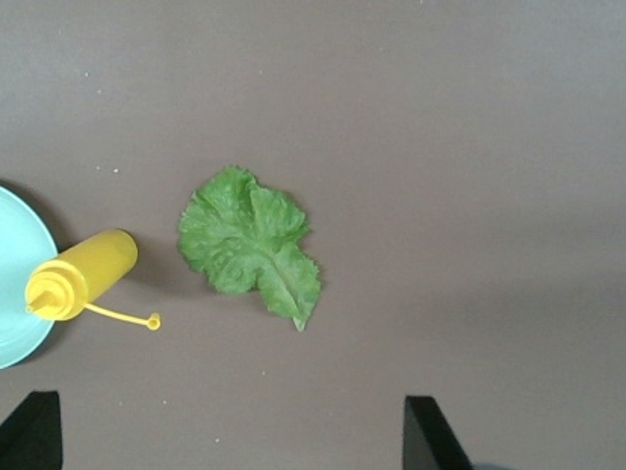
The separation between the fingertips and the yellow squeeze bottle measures 31cm.
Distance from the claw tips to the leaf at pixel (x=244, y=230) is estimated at 39cm.
